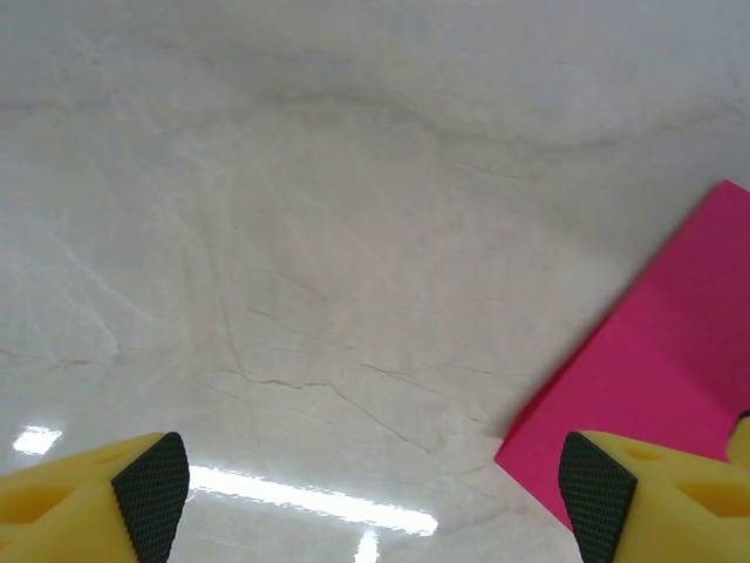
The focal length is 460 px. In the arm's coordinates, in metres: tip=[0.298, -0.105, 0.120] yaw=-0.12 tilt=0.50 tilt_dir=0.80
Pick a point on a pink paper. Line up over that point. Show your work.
Pink paper: pixel (660, 375)
Going straight down, the gripper lands at: (293, 354)
Offset right in the image ≈ 0.176 m
Offset up in the image ≈ -0.020 m
Image right, in the arm's axes = (cos(yaw), sin(yaw)) = (cos(-0.12), sin(-0.12)) = (0.993, -0.120)
Image up, in the arm's axes = (-sin(yaw), cos(yaw)) = (0.120, 0.993)
Move = offset right × image right + offset up × image up = 0.176 × (0.993, -0.120) + (-0.020) × (0.120, 0.993) = (0.172, -0.041) m
New position = tip + move = (0.298, -0.105) + (0.172, -0.041) = (0.470, -0.146) m
Distance to move = √(0.172² + (-0.041)²) = 0.177 m
Lined up to begin with (within 0.02 m)? 0.177 ≥ 0.02, so no
